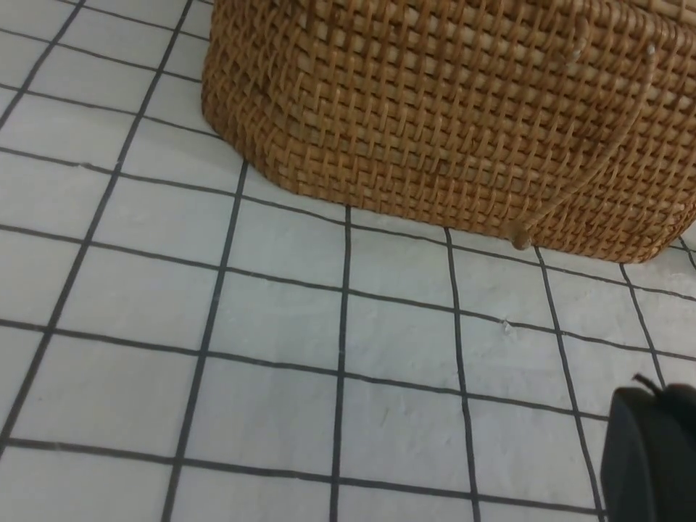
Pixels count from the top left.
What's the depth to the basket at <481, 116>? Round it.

10 inches.

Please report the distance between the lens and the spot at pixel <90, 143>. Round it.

11 inches.

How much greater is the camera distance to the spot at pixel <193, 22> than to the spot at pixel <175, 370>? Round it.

6 inches.

